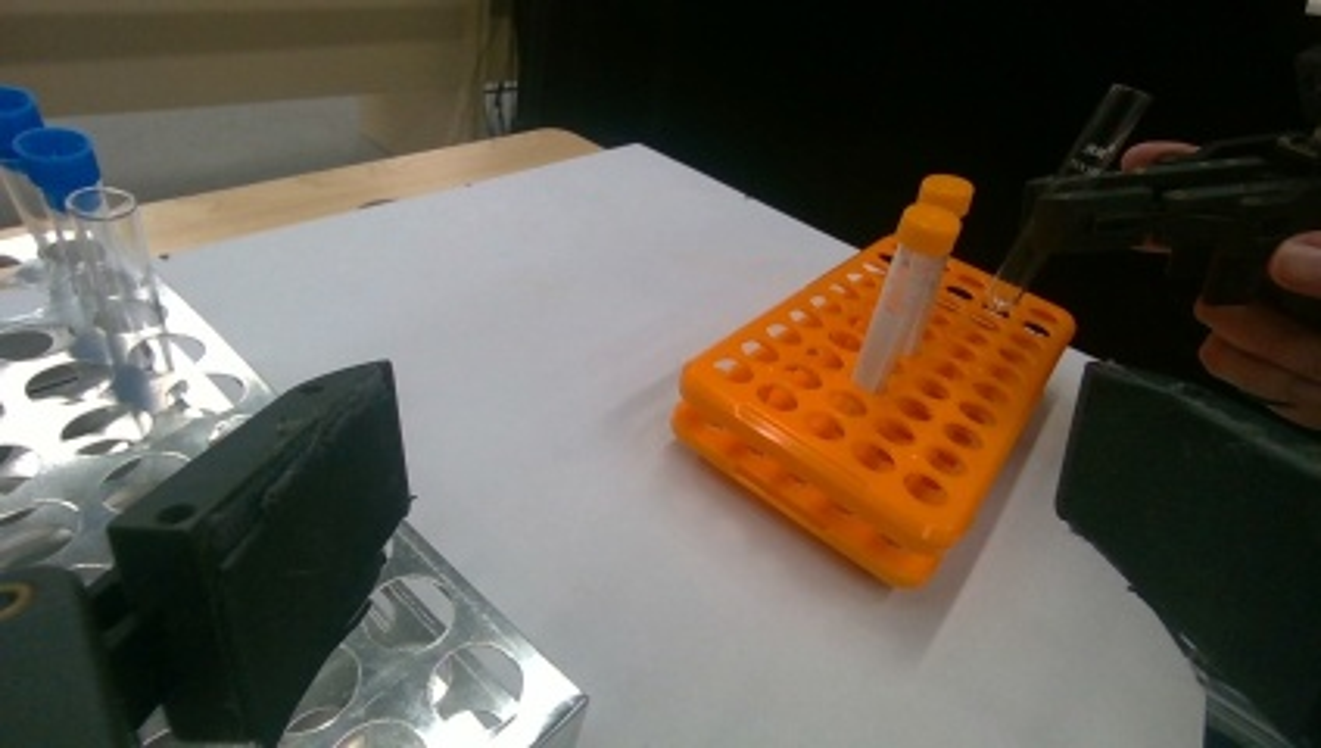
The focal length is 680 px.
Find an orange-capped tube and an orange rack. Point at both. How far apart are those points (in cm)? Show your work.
Orange-capped tube: at (929, 229), depth ≈ 24.3 cm
Orange rack: at (873, 462), depth ≈ 27.0 cm
Offset across the image ≈ 8.9 cm
Depth offset = 27.0 - 24.3 = 2.7 cm
Total distance = √(offset across the image² + depth offset²) = √(8.9² + 2.7²) = 9.3 cm
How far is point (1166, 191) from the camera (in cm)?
27.8
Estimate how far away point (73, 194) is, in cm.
18.1
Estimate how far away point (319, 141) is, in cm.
206.4
